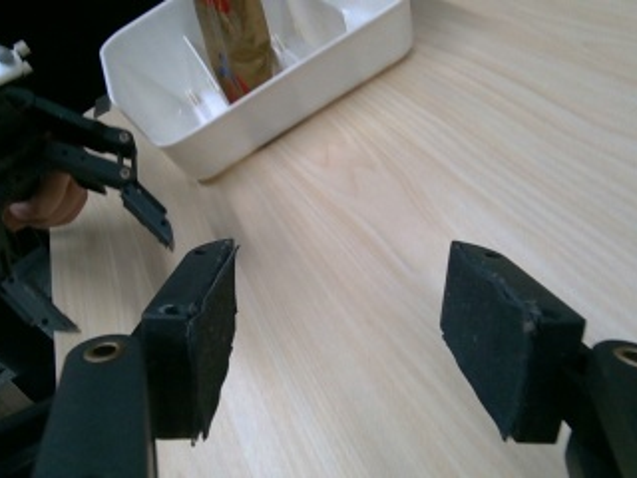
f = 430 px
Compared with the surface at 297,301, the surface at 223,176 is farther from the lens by 9.8 centimeters.
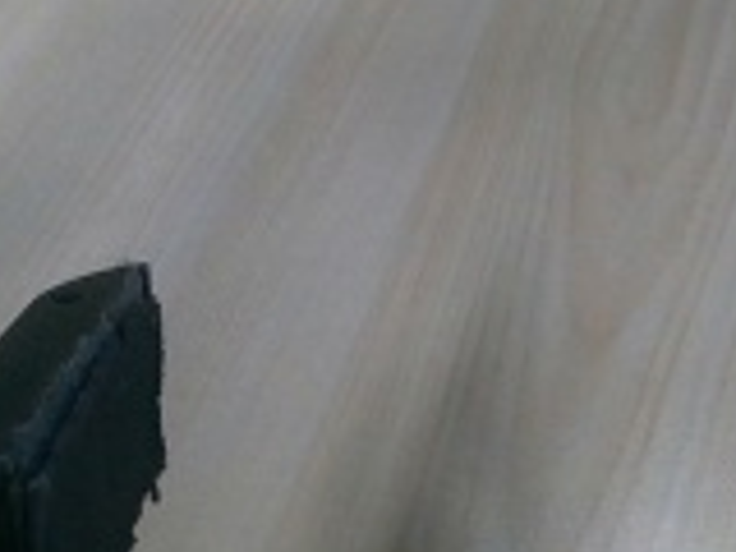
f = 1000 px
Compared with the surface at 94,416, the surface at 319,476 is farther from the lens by 7.2 centimeters.
